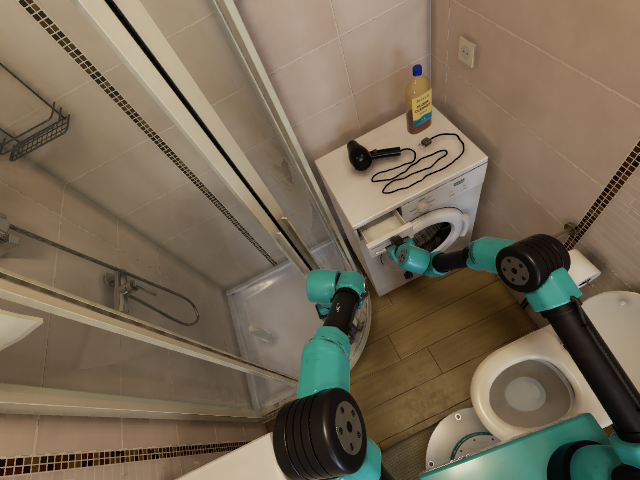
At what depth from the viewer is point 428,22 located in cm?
128.0

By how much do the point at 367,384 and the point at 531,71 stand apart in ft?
5.137

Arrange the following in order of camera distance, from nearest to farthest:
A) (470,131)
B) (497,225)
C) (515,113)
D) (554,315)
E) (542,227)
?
1. (554,315)
2. (515,113)
3. (542,227)
4. (470,131)
5. (497,225)

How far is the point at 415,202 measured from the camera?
1311mm

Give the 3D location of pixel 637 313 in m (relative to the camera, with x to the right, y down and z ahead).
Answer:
(0.935, 0.216, 0.956)

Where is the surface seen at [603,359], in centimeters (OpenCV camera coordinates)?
(55.5, 23.4, 63.5)

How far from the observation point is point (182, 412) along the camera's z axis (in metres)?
1.163

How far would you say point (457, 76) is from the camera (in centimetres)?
128.9

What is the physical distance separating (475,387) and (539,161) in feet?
2.810

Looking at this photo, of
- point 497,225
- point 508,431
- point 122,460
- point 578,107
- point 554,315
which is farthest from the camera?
point 497,225

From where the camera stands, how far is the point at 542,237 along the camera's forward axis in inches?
28.12

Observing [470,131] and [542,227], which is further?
[470,131]

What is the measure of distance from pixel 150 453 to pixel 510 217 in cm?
161.7

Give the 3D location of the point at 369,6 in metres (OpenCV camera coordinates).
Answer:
(0.176, -0.829, 1.153)

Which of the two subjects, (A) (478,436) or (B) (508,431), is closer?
(B) (508,431)

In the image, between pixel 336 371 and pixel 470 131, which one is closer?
pixel 336 371

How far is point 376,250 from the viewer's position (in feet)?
4.229

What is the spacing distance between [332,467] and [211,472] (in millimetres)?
754

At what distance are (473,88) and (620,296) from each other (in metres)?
0.852

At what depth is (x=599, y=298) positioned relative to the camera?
105.5cm

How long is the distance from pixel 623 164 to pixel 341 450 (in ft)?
3.130

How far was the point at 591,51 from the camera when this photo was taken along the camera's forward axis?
75.7 cm

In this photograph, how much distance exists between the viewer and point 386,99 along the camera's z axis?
148.7cm
